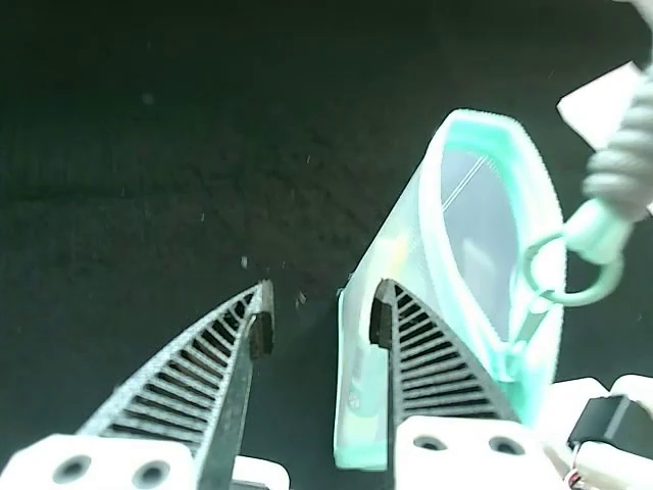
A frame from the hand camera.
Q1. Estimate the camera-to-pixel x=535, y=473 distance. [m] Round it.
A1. Somewhere near 0.07m.

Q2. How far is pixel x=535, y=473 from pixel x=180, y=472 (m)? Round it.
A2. ~0.06m

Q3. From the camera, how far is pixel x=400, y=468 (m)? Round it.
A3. 0.07m from the camera.

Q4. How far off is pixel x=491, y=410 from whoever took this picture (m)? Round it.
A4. It's about 0.09m away.

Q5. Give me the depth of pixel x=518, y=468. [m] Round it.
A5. Depth: 0.08m.

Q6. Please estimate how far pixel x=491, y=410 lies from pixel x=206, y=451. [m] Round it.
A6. About 0.05m, straight-line.

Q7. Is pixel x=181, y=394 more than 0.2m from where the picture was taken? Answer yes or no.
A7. no

